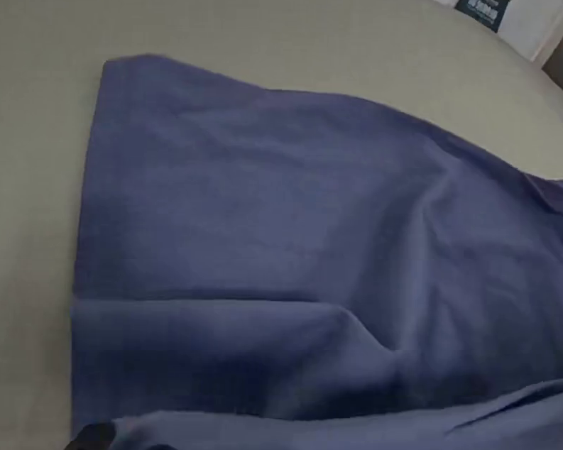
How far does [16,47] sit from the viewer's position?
0.733ft

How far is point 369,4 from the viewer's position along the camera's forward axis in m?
0.589

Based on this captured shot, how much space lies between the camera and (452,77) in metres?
0.524

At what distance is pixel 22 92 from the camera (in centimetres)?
19.9

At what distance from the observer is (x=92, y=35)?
0.856 feet

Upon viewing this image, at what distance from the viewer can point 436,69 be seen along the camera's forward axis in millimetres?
511

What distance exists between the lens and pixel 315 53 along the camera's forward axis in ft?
1.219

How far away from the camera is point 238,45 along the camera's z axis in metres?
0.324

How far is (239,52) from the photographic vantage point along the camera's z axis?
316 millimetres
